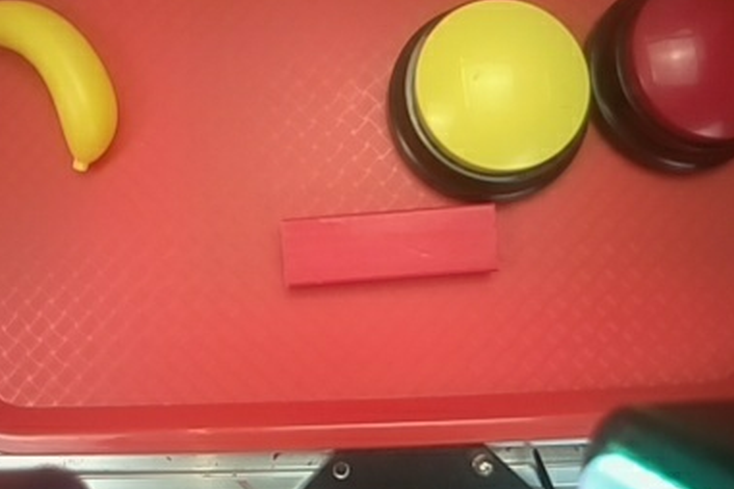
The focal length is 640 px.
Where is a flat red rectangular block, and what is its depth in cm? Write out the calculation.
Position in the image: (388, 245)
Opposite edges: (283, 254), (498, 238)
Size in pixels = sqrt((498 - 283)**2 + (254 - 238)**2) = 216 px
Physical size ~ 9.7 cm
Distance = focal length * physical size / size in pixels = 640 * 9.7 / 216 = 28.7 cm
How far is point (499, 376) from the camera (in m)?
0.295
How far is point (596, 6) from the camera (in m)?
0.301
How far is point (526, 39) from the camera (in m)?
0.276
